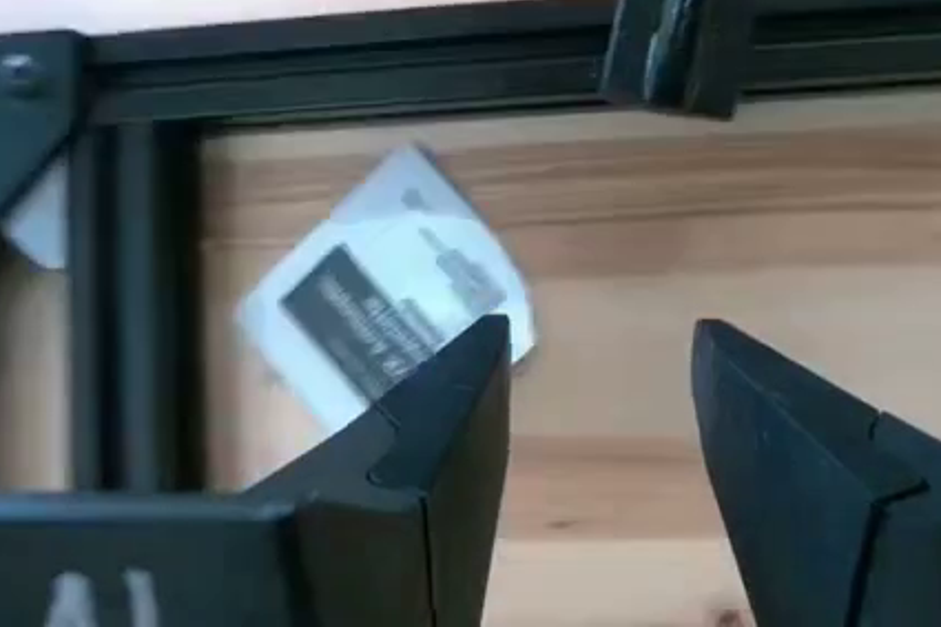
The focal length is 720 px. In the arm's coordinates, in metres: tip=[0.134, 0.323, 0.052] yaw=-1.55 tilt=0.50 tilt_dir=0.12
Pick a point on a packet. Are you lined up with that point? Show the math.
Packet: at (390, 297)
Where the gripper would land: (608, 356)
Offset right in the picture ≈ -0.046 m
Offset up in the picture ≈ 0.013 m
Picture right, in the arm's axes = (cos(yaw), sin(yaw)) = (cos(-1.55), sin(-1.55)) = (0.021, -1.000)
Picture up, in the arm's axes = (-sin(yaw), cos(yaw)) = (1.000, 0.021)
Move = offset right × picture right + offset up × picture up = -0.046 × (0.021, -1.000) + 0.013 × (1.000, 0.021) = (0.012, 0.046) m
Target = tip + move = (0.134, 0.323) + (0.012, 0.046) = (0.146, 0.369) m
Distance to move = √(0.012² + 0.046²) = 0.048 m
Lined up (within 0.02 m)? 0.048 ≥ 0.02, so no
